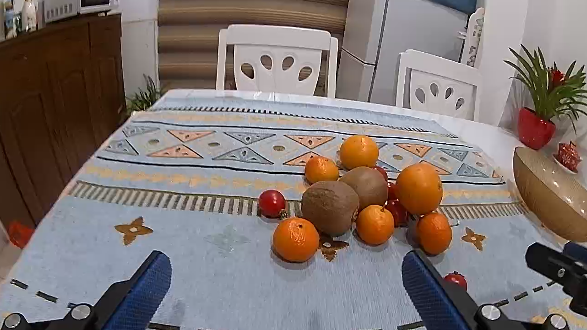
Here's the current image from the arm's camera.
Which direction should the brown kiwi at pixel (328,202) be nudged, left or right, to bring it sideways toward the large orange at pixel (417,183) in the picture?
right
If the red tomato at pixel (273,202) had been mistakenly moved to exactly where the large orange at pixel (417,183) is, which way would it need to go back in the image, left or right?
left
